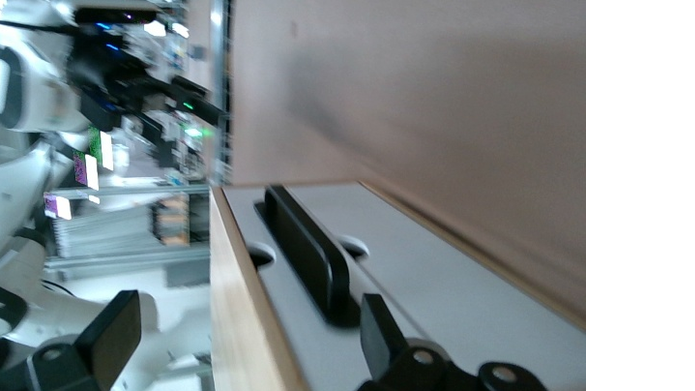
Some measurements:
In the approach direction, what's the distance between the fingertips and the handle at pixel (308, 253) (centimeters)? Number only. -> 10.0
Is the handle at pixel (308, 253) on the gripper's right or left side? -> right
